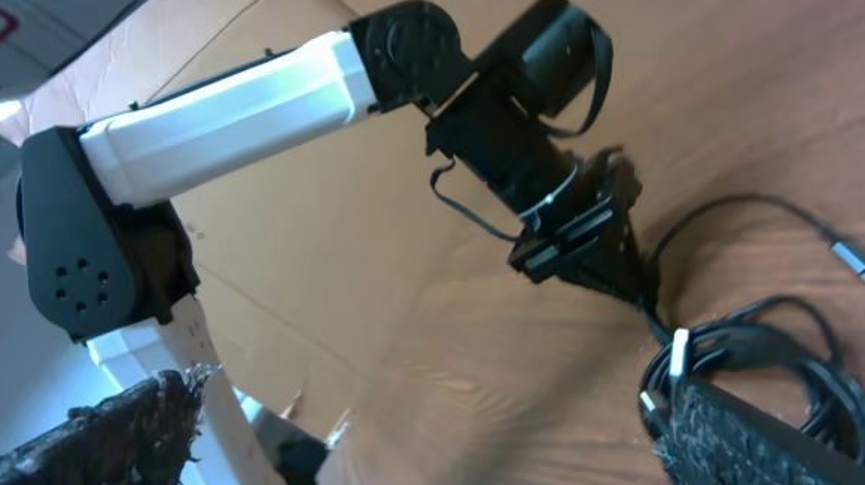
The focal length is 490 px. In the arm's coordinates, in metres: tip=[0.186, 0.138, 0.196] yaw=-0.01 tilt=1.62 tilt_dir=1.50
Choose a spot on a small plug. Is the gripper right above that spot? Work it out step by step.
Small plug: at (855, 258)
Going straight down, the gripper lands: below the picture
Error right in the picture ≈ 0.102 m
Error up in the picture ≈ 0.164 m
Picture right, in the arm's axes = (cos(yaw), sin(yaw)) = (cos(-0.01), sin(-0.01)) = (1.000, -0.010)
Picture up, in the arm's axes = (-sin(yaw), cos(yaw)) = (0.010, 1.000)
Move = error right × picture right + error up × picture up = 0.102 × (1.000, -0.010) + 0.164 × (0.010, 1.000) = (0.104, 0.163) m
Target = tip + move = (0.186, 0.138) + (0.104, 0.163) = (0.290, 0.301) m
Length of the move = √(0.104² + 0.163²) = 0.193 m
Lined up (within 0.02 m)? 0.193 ≥ 0.02, so no
